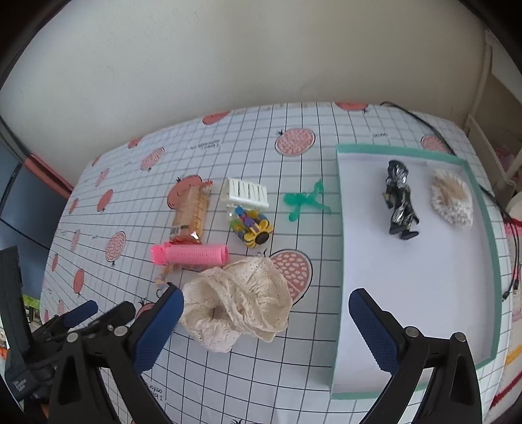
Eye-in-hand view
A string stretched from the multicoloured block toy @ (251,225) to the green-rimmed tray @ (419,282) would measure 19.8 cm.
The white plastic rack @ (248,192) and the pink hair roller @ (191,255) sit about 9.9 cm from each other.
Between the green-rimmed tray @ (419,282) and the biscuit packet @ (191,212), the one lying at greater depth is the biscuit packet.
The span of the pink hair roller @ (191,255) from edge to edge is 2.8 cm.
